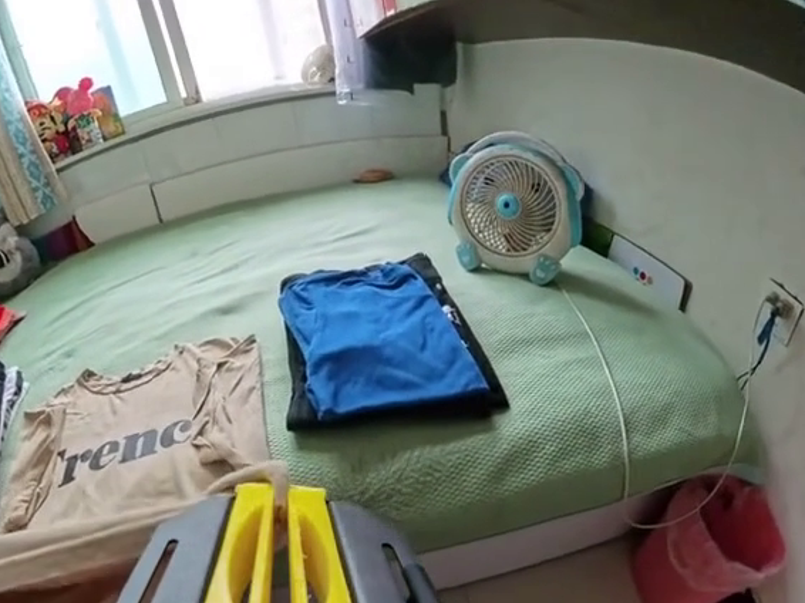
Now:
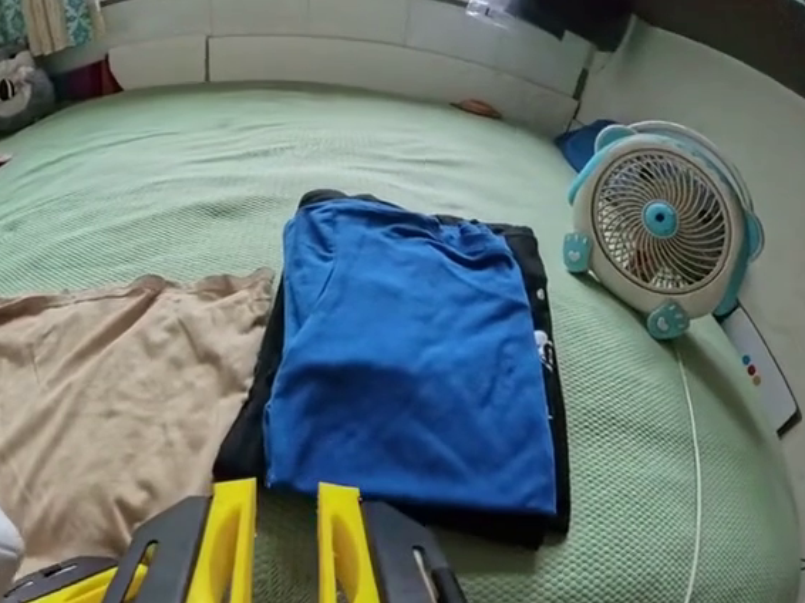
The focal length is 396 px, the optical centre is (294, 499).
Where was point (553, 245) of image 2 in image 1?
[449, 257]
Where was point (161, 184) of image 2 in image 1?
[174, 303]
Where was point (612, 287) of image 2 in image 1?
[499, 267]
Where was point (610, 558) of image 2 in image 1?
[546, 407]
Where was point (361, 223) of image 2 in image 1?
[322, 285]
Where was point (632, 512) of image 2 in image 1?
[550, 382]
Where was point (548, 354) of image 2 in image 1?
[455, 316]
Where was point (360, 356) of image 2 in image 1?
[347, 345]
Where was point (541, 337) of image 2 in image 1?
[447, 309]
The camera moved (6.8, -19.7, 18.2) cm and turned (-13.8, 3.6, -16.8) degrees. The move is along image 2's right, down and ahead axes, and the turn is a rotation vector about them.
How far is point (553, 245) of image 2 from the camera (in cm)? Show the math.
Same point in image 1: (449, 257)
Lens distortion: too large to triangulate
Depth by eye ≈ 51.0 cm
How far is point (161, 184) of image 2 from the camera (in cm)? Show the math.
Same point in image 1: (174, 303)
Lens distortion: too large to triangulate
Depth by eye ≈ 54.8 cm
